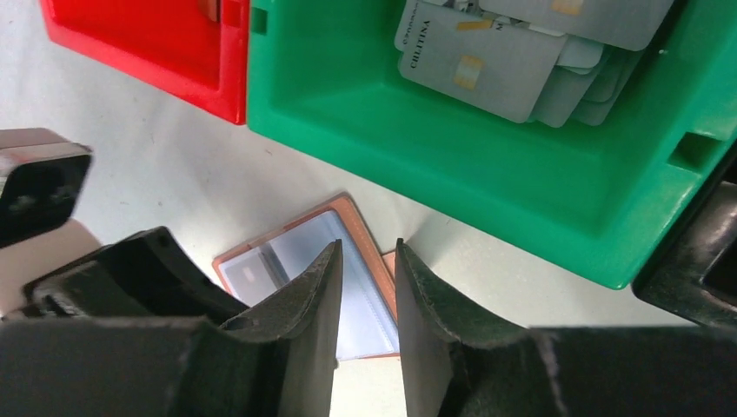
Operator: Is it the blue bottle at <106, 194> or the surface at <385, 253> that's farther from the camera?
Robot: Not in this picture.
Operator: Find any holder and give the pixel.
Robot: <287, 261>
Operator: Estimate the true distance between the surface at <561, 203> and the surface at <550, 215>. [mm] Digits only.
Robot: 9
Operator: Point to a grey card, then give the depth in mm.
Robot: <252, 271>, 279 mm
